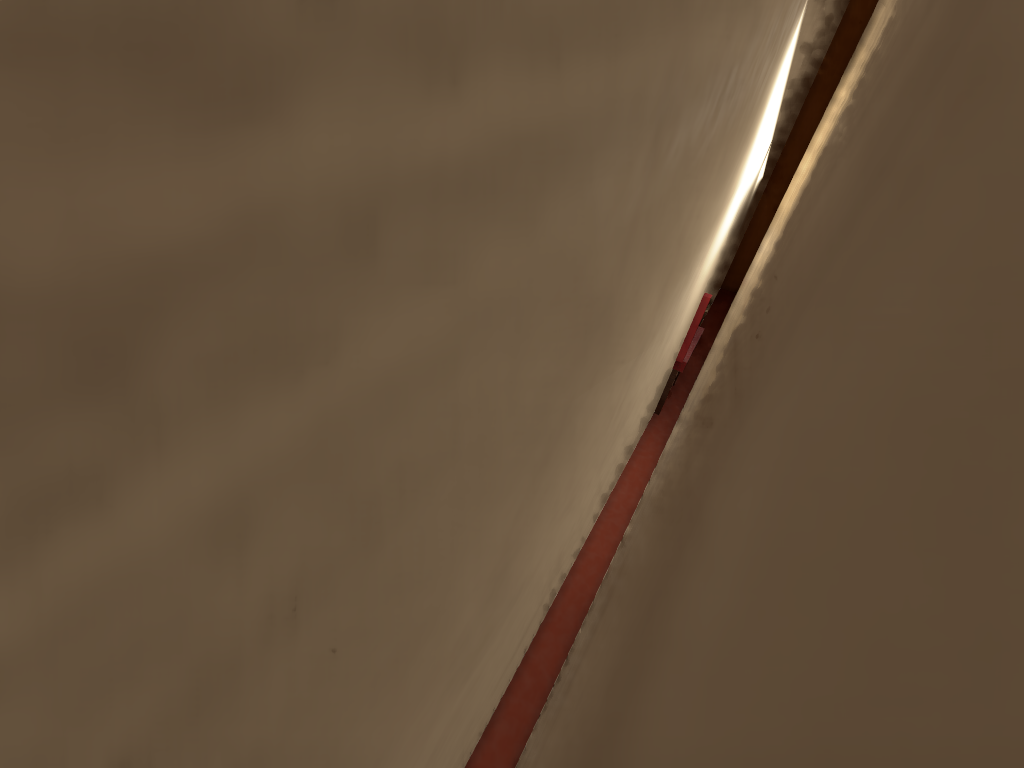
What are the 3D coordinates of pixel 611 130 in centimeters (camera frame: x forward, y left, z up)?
(33.3, -7.6, 19.5)

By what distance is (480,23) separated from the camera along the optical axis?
0.174 metres

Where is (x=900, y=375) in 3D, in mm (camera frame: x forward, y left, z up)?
(75, -68, 1)

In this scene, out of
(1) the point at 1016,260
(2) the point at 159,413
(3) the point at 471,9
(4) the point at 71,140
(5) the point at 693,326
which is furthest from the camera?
(5) the point at 693,326

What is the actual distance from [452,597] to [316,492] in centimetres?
34.4

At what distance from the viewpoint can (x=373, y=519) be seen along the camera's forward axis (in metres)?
0.264

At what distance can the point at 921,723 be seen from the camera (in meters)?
0.040

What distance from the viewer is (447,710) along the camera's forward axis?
0.773m

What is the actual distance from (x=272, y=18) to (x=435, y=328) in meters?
0.141

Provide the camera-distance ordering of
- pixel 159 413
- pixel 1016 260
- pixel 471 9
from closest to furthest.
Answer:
pixel 1016 260, pixel 159 413, pixel 471 9

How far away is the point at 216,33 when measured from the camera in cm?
10.4

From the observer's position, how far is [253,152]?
12.1 centimetres

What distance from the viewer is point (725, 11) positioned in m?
0.466

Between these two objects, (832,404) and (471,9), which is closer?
(832,404)

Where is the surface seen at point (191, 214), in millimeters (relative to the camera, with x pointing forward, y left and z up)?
(115, 85, 45)

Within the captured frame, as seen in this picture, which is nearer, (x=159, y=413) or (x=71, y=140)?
(x=71, y=140)

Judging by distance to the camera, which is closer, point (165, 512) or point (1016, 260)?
point (1016, 260)

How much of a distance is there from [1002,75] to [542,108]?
0.189 m

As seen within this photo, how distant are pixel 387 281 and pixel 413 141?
0.056 meters

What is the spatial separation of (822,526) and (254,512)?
0.192 meters

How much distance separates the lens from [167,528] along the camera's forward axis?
0.481ft

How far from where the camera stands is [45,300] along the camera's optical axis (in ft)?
0.318

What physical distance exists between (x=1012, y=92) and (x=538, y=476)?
0.572 metres
